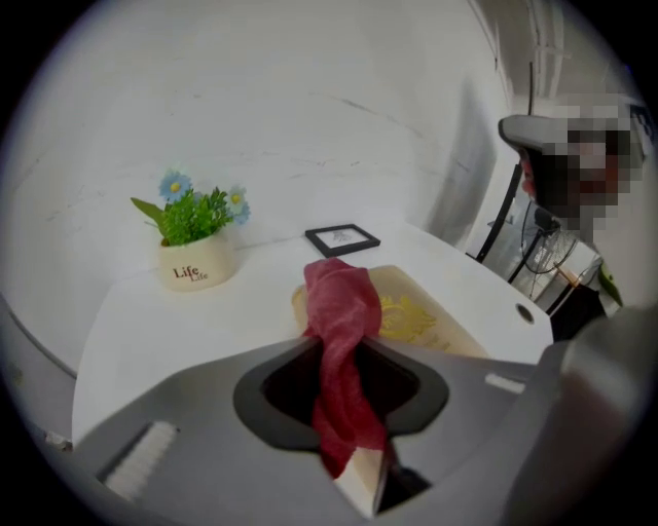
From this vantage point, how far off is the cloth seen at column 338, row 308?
About 0.109 m.
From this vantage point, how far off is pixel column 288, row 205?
About 0.316 m.
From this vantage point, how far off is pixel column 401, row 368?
About 0.061 m.
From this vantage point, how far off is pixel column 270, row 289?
About 0.225 m.
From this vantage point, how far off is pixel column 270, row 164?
About 0.250 m.
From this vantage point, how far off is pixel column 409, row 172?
About 0.444 m.
